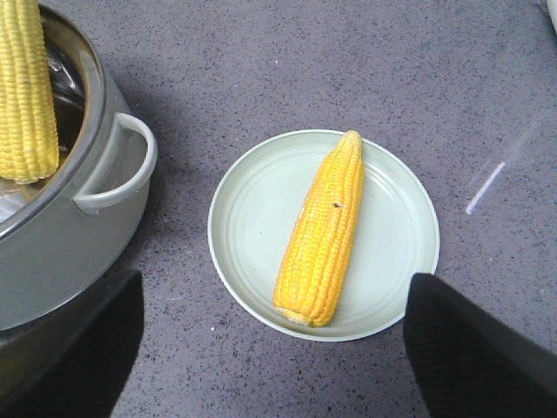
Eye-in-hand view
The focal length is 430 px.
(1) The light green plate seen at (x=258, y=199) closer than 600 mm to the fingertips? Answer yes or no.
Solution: Yes
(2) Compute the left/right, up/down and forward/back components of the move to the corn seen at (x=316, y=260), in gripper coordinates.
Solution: 31 mm right, then 93 mm down, then 187 mm forward
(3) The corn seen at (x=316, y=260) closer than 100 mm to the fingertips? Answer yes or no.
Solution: No
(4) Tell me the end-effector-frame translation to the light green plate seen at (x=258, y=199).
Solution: 16 mm left, then 76 mm down, then 268 mm forward
